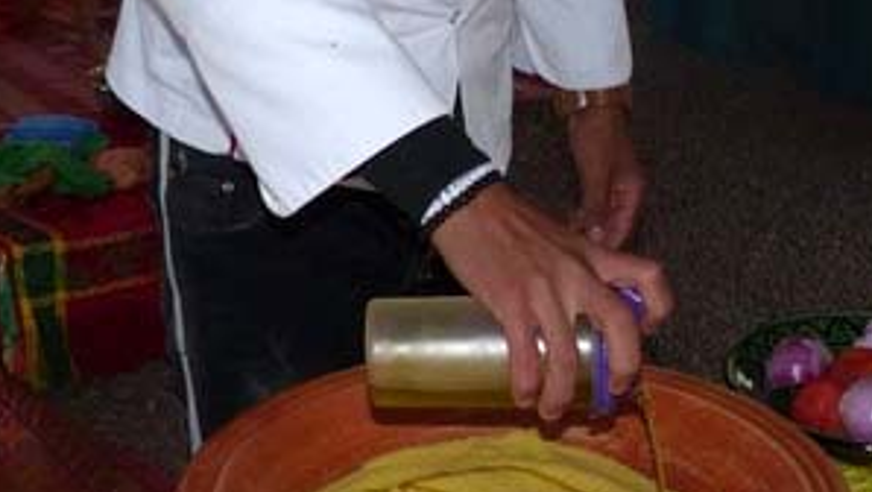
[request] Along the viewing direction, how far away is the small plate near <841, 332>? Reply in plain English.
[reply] It's 1.8 m away.
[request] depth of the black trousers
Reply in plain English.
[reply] Approximately 1.7 m.
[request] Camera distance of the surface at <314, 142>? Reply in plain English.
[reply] Around 1.3 m.
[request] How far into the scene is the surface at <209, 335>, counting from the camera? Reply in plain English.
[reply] That's 1.7 m.
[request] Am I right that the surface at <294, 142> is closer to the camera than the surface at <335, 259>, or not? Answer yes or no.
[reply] yes
